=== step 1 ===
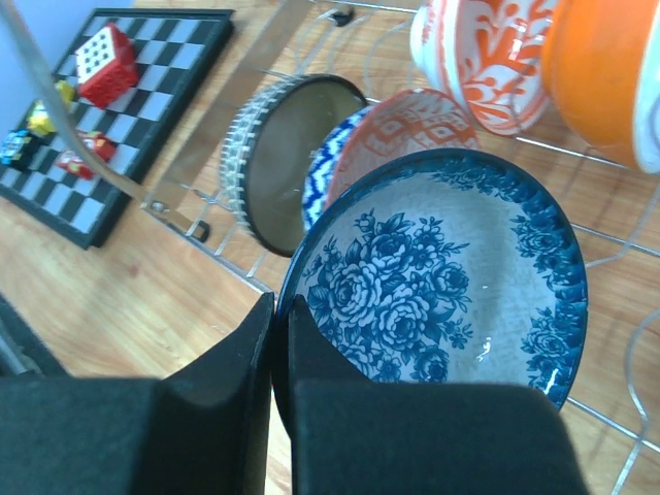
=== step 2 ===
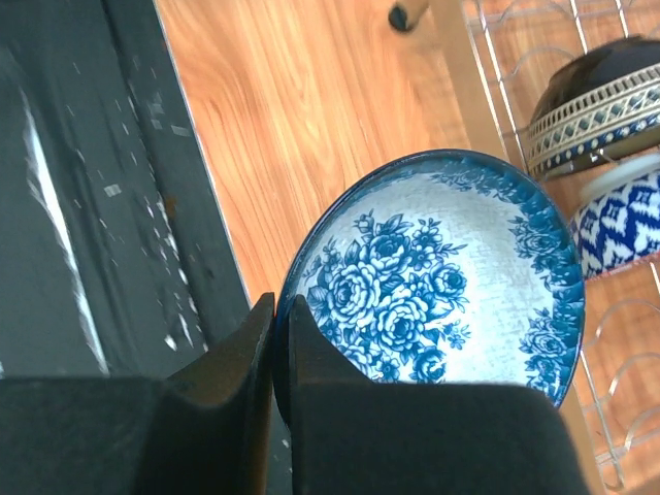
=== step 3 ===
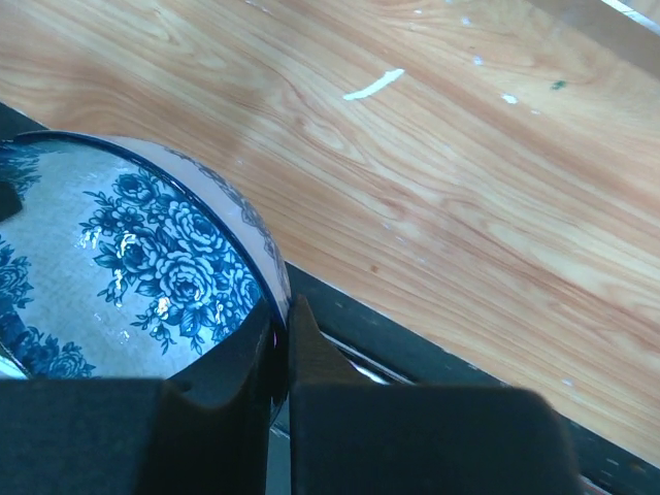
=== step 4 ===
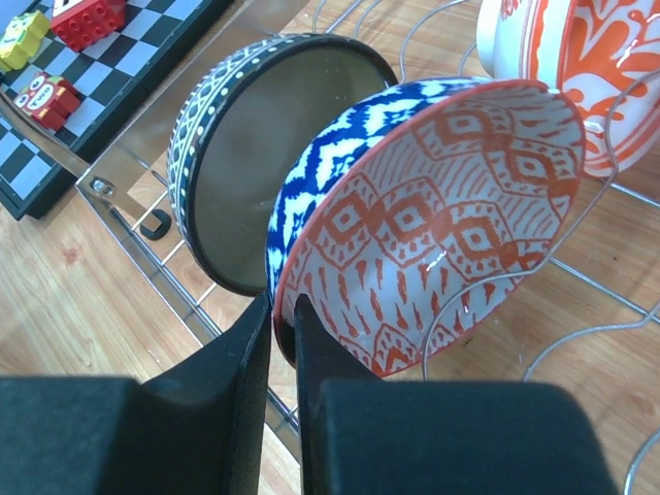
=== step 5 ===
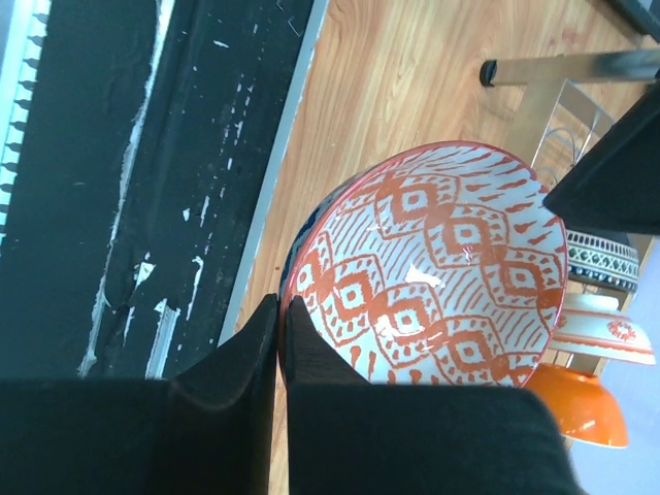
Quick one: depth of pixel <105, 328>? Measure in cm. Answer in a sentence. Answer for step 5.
Measured from the camera, pixel <105, 328> is 26.3 centimetres away.
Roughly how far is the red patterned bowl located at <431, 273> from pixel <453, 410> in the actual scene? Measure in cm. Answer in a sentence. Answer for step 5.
Pixel <453, 410> lies at a distance from the red patterned bowl located at <431, 273> of about 16.7 centimetres.
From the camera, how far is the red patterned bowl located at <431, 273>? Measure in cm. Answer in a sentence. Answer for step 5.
The red patterned bowl located at <431, 273> sits 19.6 centimetres from the camera.
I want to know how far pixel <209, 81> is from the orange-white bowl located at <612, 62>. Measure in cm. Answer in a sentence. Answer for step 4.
The segment joining pixel <209, 81> and the orange-white bowl located at <612, 62> has a length of 18.3 centimetres.
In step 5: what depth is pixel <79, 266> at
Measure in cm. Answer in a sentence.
Measured from the camera, pixel <79, 266> is 24.4 centimetres away.
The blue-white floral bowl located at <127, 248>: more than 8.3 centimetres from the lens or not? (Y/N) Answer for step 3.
Y
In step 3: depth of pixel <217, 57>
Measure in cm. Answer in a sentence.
Pixel <217, 57> is at a depth of 24.3 centimetres.
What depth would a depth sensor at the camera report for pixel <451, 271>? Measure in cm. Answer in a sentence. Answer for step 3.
From where the picture was taken, pixel <451, 271> is about 25.7 centimetres away.
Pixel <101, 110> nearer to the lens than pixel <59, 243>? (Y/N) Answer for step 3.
N
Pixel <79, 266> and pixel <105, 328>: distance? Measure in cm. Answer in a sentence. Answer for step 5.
The Euclidean distance from pixel <79, 266> to pixel <105, 328> measures 4.4 centimetres.
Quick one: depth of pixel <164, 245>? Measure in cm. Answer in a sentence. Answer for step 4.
The camera's distance to pixel <164, 245> comes out to 31.3 centimetres.
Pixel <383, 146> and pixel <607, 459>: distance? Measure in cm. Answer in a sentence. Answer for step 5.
Measured in 3D, the distance from pixel <383, 146> to pixel <607, 459> is 71.1 centimetres.
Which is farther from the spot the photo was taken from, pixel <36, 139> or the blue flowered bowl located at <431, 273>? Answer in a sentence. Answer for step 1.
Measured from the camera, the farther of pixel <36, 139> and the blue flowered bowl located at <431, 273> is pixel <36, 139>.
